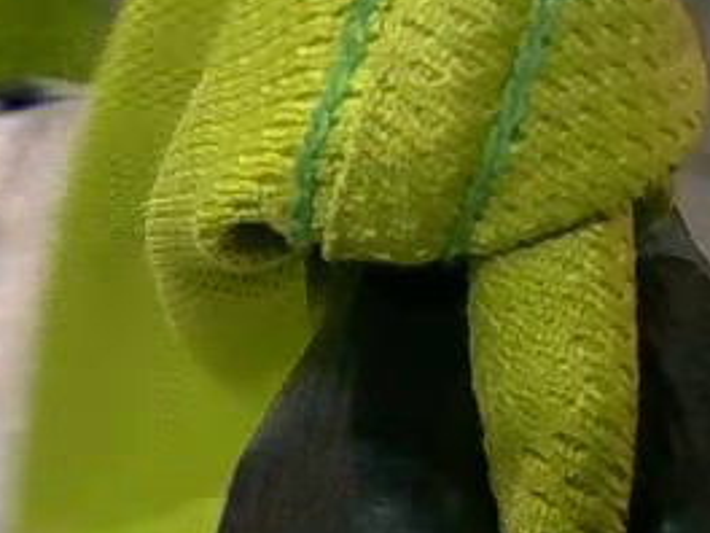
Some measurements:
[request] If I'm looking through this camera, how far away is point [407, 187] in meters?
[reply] Point [407, 187] sits about 0.060 m away.
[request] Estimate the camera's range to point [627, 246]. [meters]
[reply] About 0.063 m.
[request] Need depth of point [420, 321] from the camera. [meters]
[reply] The depth is 0.066 m.
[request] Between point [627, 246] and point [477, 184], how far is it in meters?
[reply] About 0.010 m.
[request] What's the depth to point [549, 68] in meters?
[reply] Close to 0.060 m.
